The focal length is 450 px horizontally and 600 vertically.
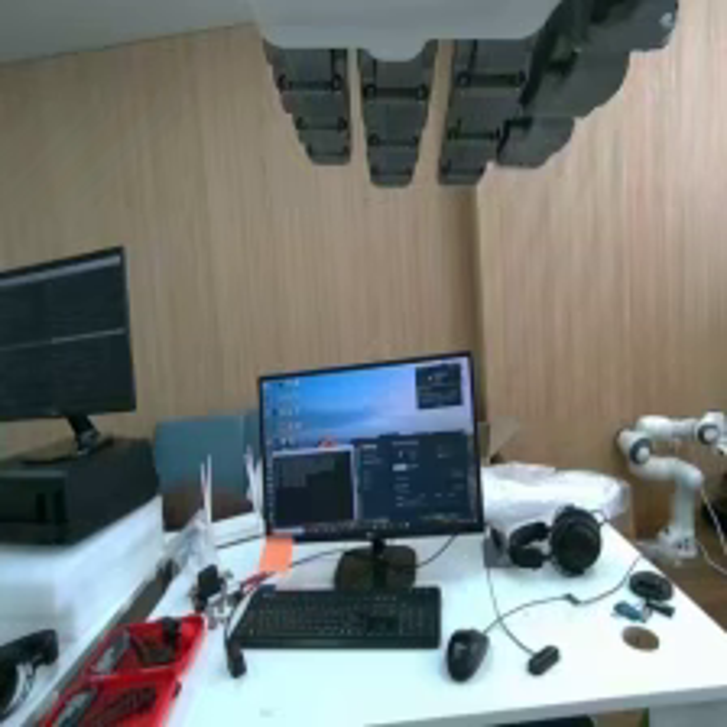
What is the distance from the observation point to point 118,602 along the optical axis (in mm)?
1130

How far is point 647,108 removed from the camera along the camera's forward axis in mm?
2502

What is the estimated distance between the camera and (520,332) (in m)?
2.53

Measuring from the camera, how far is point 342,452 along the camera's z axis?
1.10 m

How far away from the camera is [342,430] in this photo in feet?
3.61

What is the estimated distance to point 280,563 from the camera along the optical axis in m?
1.07

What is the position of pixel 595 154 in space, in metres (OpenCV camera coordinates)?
(1.284, -0.885, 2.495)

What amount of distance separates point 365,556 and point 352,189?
191.9 cm

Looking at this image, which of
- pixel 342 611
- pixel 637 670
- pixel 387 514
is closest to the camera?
pixel 637 670

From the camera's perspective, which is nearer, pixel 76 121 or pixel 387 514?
pixel 387 514

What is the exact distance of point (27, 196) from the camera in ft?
9.14

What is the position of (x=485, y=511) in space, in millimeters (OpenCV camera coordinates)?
(288, 277, 1095)

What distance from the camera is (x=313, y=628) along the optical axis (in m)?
0.92

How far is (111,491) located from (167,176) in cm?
200.4

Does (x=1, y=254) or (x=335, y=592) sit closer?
(x=335, y=592)

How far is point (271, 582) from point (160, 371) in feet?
6.64

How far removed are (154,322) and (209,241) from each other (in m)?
0.53

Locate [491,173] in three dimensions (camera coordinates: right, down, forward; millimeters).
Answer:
(689, -793, 2479)

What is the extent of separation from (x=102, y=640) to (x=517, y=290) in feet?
7.35

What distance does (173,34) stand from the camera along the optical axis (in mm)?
2645

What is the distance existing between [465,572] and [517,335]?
1.67 m

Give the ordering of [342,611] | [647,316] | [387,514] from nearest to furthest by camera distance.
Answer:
1. [342,611]
2. [387,514]
3. [647,316]

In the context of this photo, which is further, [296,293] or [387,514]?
[296,293]
